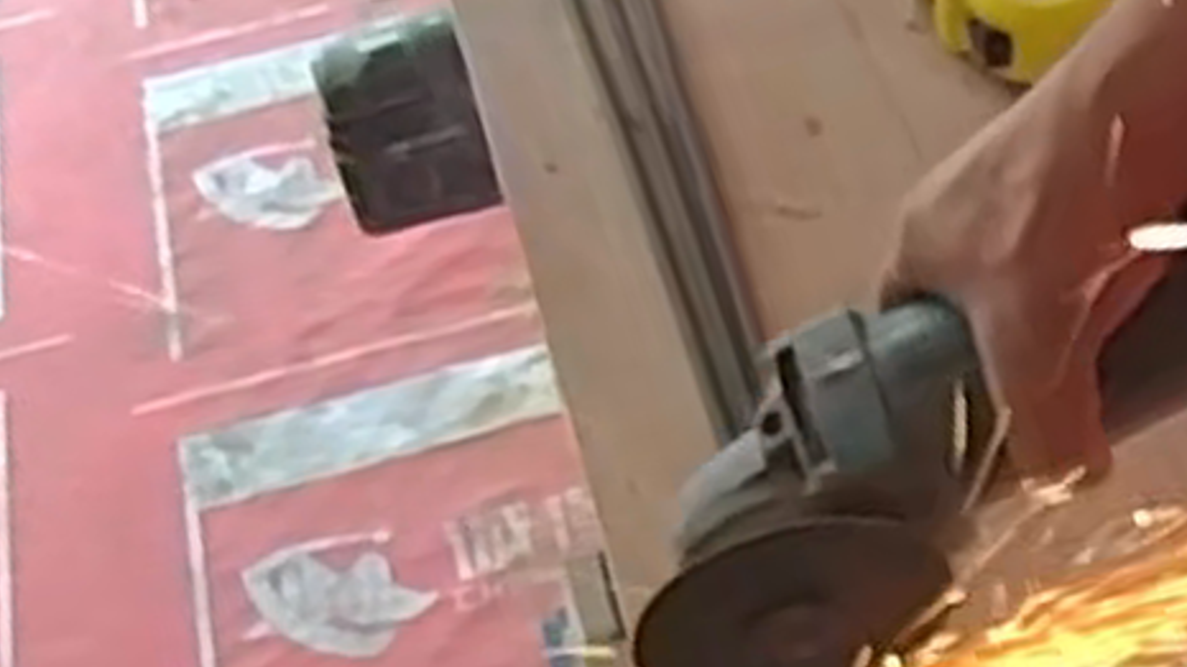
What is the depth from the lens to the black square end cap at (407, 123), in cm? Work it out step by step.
Opposite edges: (376, 26), (430, 224)
True size across the view ~ 10.0 cm
Apparent size = sqrt((430 - 376)**2 + (224 - 26)**2) = 205 px
Focal length ~ 2030 px
Depth = focal length * true size / apparent size = 2030 * 10.0 / 205 = 99.0 cm
